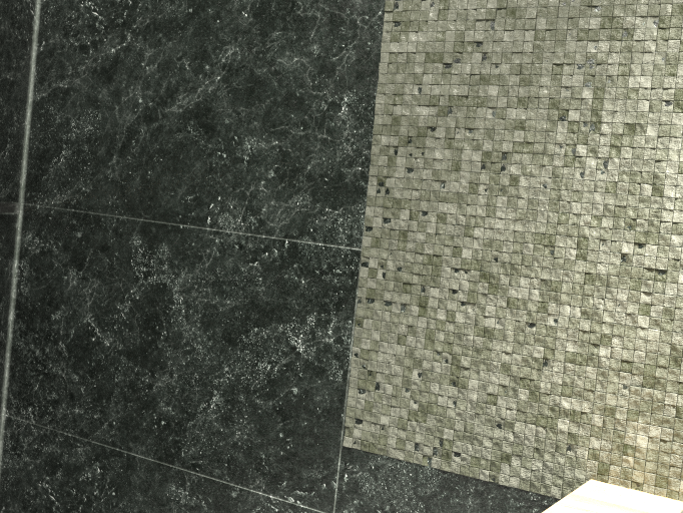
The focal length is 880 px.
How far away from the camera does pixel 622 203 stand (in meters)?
1.47

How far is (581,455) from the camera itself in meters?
1.51

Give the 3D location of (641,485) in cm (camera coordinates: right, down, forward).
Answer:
(51, 39, 145)

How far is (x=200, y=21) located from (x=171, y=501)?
1.09 metres

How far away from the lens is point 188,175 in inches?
80.3

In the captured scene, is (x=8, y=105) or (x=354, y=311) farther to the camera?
(x=8, y=105)

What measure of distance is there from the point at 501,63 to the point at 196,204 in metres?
0.78

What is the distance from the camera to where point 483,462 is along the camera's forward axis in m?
1.62

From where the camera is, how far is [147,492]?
2.10 meters

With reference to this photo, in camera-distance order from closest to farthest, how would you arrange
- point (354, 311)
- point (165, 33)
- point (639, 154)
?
point (639, 154) → point (354, 311) → point (165, 33)

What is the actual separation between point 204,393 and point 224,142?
56cm

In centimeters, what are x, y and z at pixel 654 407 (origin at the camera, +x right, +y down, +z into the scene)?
(53, 26, 144)

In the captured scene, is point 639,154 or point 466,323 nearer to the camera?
point 639,154

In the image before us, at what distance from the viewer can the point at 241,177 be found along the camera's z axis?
76.9 inches

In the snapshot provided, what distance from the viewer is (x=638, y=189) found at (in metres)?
1.46

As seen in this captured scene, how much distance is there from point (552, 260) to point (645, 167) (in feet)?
0.76

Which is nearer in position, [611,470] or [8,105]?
[611,470]

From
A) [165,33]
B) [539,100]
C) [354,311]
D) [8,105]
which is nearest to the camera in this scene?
[539,100]

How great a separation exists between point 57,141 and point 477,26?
1.17 meters

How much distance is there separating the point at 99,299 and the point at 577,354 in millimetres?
1206

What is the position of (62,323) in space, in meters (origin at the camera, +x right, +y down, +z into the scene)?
(-0.69, 0.17, 2.27)

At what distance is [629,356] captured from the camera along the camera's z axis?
146cm

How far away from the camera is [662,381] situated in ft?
4.69
